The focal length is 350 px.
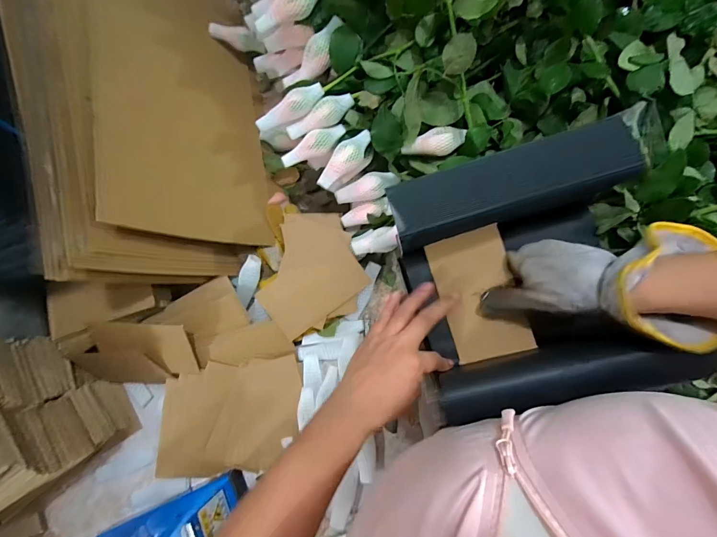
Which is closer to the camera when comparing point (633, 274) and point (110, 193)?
point (633, 274)

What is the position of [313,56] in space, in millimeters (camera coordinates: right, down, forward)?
(-51, -240, 392)

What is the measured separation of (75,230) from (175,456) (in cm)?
31.8

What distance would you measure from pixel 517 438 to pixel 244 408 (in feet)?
1.214

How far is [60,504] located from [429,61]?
800 mm

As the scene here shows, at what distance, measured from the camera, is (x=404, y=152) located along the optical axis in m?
0.428

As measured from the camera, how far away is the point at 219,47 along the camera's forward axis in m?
0.526

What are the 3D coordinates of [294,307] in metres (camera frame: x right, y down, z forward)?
(-0.088, 0.053, 0.476)

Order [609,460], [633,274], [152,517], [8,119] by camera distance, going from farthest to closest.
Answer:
1. [152,517]
2. [8,119]
3. [633,274]
4. [609,460]

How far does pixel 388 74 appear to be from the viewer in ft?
1.278

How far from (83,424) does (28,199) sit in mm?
293

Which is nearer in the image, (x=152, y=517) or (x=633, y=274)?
(x=633, y=274)

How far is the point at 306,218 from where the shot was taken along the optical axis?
474 millimetres

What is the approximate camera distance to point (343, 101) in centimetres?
40.1

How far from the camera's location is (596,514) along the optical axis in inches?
6.48

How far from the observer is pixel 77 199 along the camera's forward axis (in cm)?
34.2

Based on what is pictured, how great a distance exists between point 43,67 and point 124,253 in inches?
8.45

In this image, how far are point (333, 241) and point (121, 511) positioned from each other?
485 millimetres

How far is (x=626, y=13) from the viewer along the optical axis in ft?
1.239

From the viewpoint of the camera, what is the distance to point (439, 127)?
422mm

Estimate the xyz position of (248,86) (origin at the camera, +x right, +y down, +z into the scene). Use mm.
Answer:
(-174, -286, 546)

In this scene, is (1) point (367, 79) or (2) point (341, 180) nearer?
(1) point (367, 79)

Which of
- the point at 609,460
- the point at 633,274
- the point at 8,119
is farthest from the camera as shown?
the point at 8,119
